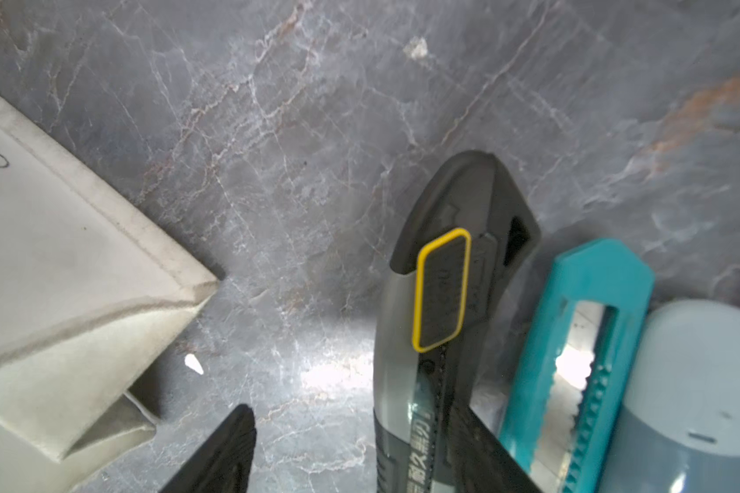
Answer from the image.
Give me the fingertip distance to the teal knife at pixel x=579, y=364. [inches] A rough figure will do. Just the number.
3
